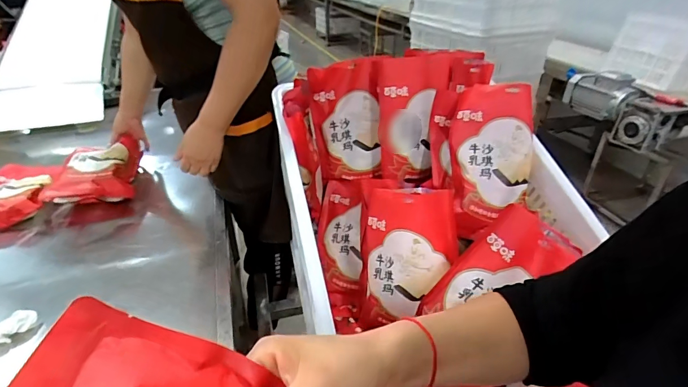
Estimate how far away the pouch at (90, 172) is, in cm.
102.6
